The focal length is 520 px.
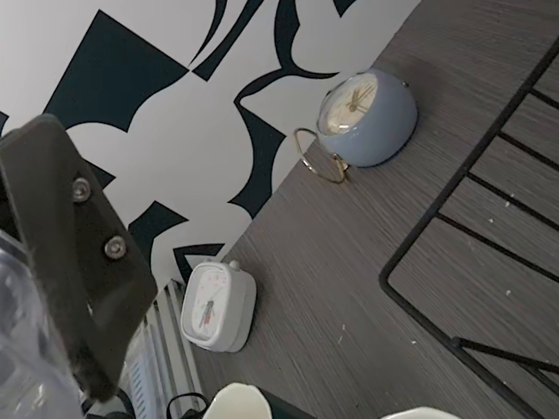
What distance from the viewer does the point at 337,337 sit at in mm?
517

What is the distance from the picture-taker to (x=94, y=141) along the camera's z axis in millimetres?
644

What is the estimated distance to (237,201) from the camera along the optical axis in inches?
30.09

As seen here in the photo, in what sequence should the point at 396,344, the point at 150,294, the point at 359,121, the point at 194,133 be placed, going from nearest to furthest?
the point at 150,294
the point at 396,344
the point at 359,121
the point at 194,133

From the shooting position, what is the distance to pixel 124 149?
66.4 cm

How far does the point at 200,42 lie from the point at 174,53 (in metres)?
0.033

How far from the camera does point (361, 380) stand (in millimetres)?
480

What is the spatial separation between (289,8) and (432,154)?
25.3cm

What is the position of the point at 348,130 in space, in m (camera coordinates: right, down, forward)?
(0.058, -0.071, 0.544)

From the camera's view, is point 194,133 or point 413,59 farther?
point 194,133

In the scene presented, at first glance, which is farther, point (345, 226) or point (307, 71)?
point (307, 71)

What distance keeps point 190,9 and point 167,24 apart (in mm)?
32

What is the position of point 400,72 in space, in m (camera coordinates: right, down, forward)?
(0.114, -0.135, 0.610)

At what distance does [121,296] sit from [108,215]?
2.2 centimetres

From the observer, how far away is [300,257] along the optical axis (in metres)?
0.601

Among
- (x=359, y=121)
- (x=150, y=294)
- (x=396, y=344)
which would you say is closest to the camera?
(x=150, y=294)

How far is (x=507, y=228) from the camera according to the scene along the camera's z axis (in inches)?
17.81

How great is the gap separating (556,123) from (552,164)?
34mm

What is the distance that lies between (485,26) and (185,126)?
32.8 cm

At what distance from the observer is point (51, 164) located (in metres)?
0.122

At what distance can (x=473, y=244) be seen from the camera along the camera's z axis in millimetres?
464

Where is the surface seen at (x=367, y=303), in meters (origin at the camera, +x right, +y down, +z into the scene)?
(0.067, 0.077, 0.510)

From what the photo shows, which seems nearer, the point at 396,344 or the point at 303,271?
the point at 396,344
